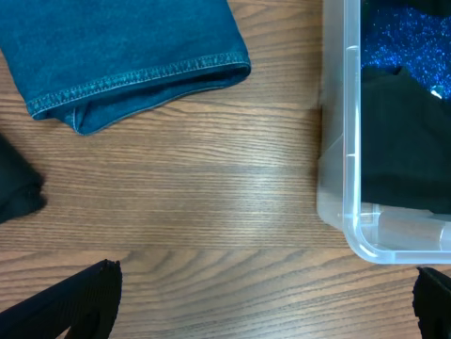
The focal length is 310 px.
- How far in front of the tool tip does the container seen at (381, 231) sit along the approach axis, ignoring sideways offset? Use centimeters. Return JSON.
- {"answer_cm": 21.0}
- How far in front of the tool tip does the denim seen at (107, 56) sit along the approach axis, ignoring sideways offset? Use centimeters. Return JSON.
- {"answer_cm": 22.6}
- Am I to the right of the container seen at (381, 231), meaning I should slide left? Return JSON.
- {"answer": false}
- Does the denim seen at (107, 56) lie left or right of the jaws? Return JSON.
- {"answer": "left"}
